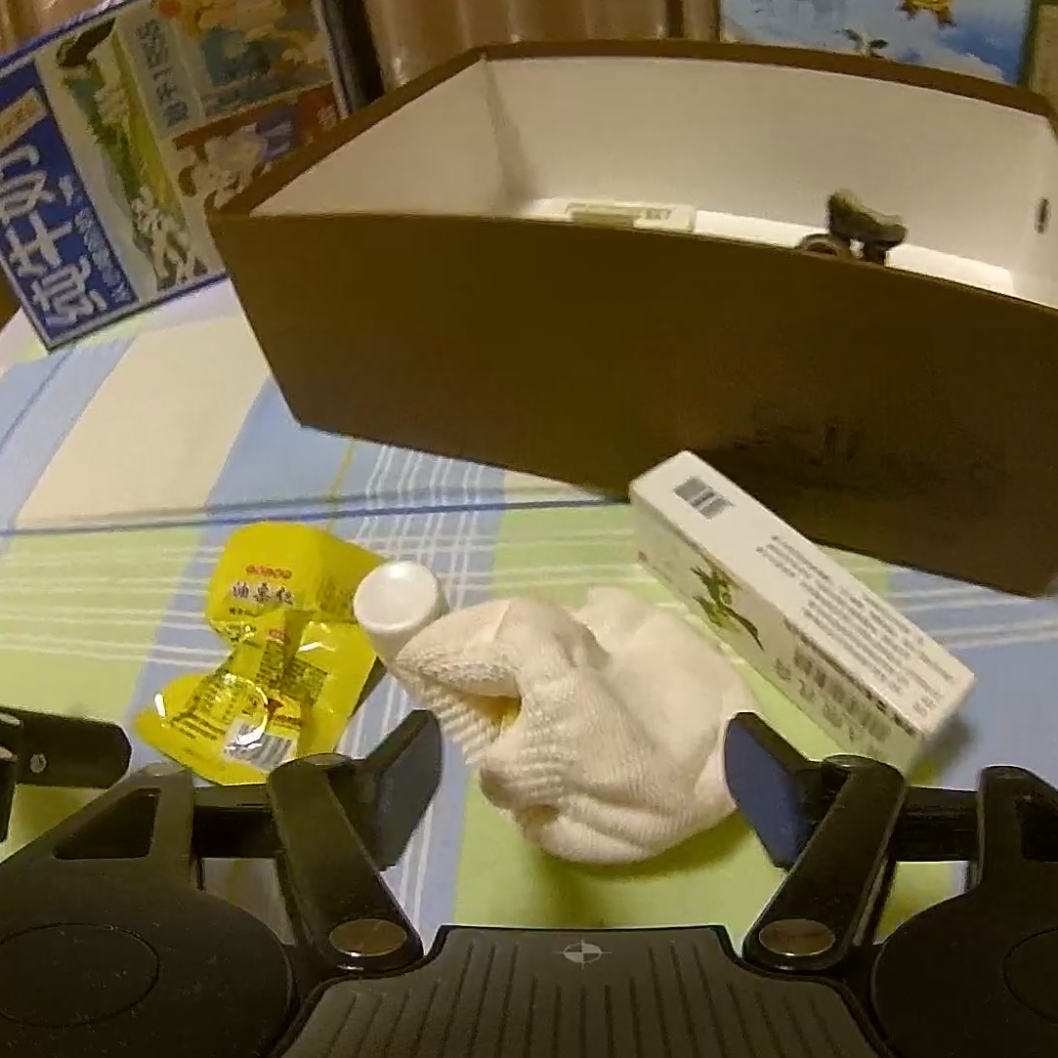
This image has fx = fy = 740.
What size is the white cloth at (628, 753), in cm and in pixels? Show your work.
Physical span ≈ 8.0 cm
Edge pixels: (511, 598), (692, 837)
Span in pixels = √((692 - 511)² + (837 - 598)²) = 300 px
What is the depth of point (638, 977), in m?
0.053
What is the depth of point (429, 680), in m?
0.201
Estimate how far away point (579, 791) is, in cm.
17.7
